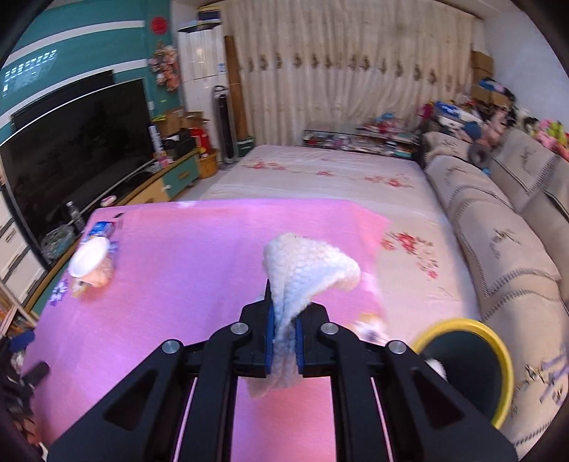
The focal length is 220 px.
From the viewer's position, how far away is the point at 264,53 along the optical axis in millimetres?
1958

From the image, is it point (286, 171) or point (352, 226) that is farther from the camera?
point (286, 171)

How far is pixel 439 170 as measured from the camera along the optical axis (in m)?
1.310

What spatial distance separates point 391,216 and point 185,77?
2451mm

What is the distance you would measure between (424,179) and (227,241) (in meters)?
1.898

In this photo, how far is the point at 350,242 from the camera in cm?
31.0

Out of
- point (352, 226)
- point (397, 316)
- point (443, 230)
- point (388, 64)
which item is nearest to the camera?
point (352, 226)

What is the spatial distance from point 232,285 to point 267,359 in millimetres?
222

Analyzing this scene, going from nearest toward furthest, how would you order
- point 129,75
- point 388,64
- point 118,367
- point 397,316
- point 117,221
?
point 118,367 < point 117,221 < point 397,316 < point 129,75 < point 388,64

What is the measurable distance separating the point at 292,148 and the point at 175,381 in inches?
95.69

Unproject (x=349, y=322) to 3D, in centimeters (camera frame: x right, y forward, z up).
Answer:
(7.6, 22.6, -10.3)

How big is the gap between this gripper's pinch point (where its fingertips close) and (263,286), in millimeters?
150

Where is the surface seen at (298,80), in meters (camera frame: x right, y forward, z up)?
(0.193, 2.150, 1.810)

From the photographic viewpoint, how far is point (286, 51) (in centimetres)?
190.3

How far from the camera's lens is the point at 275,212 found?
1.197ft

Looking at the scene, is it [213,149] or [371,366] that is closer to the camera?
[371,366]

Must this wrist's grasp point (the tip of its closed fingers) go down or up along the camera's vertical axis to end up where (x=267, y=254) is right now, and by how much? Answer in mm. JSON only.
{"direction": "up", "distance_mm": 25}

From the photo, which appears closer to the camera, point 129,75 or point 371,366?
point 371,366

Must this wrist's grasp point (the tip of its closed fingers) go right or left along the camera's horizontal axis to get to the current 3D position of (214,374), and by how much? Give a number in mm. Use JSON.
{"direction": "left", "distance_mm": 21}

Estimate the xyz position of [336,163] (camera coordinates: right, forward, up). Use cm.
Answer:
(49.3, 186.7, 62.3)

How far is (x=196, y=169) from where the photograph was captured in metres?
2.037

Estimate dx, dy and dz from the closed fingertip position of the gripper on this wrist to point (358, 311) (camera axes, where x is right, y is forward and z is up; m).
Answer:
(0.088, 0.105, -0.057)

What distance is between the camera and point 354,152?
2.075 meters

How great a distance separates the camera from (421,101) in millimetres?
1785

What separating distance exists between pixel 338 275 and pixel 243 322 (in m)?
0.050

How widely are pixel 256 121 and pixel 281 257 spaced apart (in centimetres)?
287.3

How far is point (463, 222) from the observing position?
91.4 cm
